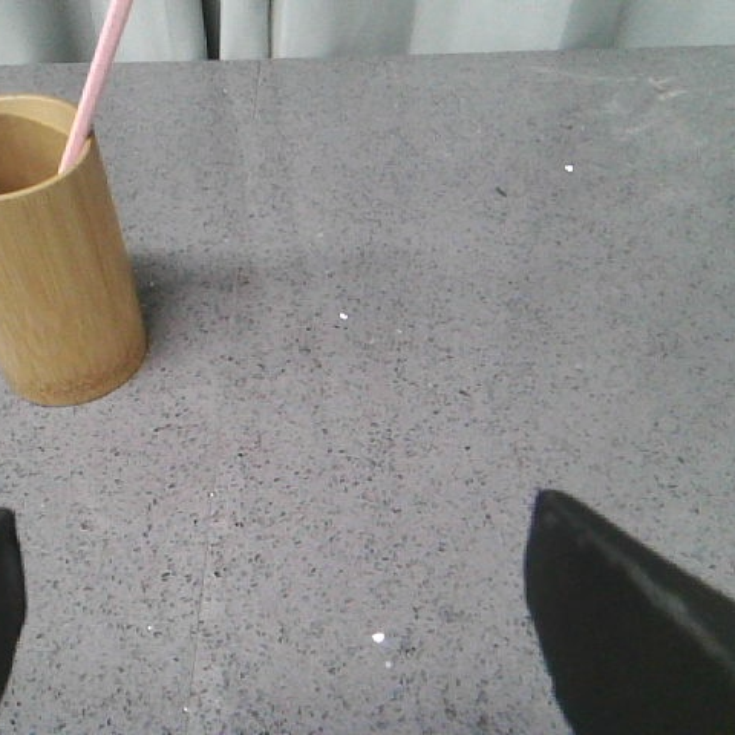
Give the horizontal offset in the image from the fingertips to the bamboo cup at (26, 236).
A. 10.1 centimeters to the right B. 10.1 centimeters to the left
B

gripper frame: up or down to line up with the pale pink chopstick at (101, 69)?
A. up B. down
A

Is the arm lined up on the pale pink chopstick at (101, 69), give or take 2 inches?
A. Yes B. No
B

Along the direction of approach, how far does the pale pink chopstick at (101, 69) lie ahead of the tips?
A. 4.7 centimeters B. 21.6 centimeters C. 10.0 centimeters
B

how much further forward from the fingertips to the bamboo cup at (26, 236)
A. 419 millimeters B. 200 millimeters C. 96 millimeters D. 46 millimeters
B

